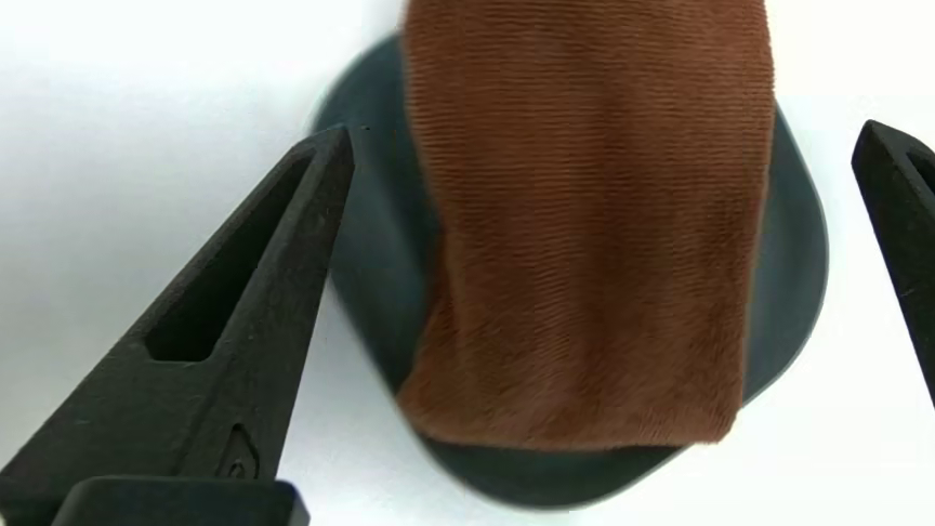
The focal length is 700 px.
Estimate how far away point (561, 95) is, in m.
0.152
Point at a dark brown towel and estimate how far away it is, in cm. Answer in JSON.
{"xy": [590, 71], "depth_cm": 15.3}
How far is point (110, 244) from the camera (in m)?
0.181
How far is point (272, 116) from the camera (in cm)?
19.6
